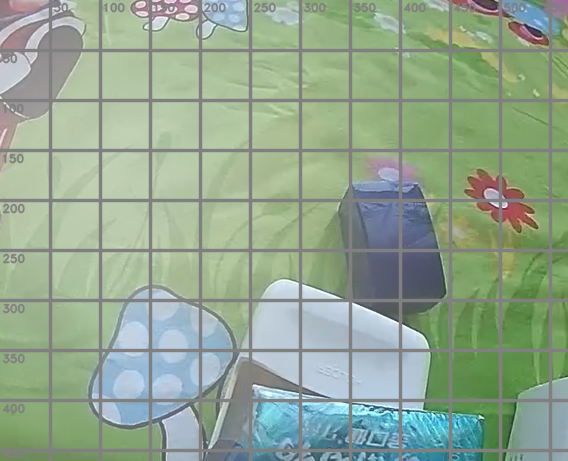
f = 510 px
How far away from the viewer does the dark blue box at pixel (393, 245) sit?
Approximately 18.2 cm.
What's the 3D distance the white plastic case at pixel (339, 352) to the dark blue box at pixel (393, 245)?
Approximately 4.7 cm.
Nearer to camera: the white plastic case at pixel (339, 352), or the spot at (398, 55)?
The white plastic case at pixel (339, 352).
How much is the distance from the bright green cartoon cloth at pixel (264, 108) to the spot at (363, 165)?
Approximately 5.2 cm.
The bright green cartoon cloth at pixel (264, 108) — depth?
Approximately 22.9 cm.
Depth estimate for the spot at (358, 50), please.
Approximately 26.4 cm.
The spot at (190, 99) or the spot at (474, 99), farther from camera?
The spot at (474, 99).
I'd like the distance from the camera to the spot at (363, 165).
Approximately 22.6 cm.
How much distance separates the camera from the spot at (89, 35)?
Approximately 23.1 cm.
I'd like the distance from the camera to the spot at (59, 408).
Approximately 15.3 cm.
